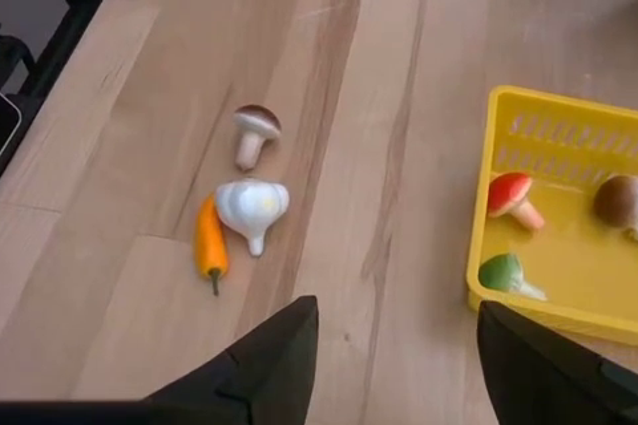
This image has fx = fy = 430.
Starting at the middle of the photo, does the path to the brown-capped mushroom at [626, 201] head towards or away from the right border? towards
To drag a cursor across this photo from the brown-capped mushroom at [626, 201] to the red-capped mushroom at [512, 195], which way would you move the mouse, right or left? left
If the gripper swept sideways toward the red-capped mushroom at [512, 195], which of its sides, right or left, would the gripper reach first, as seen from the camera? left
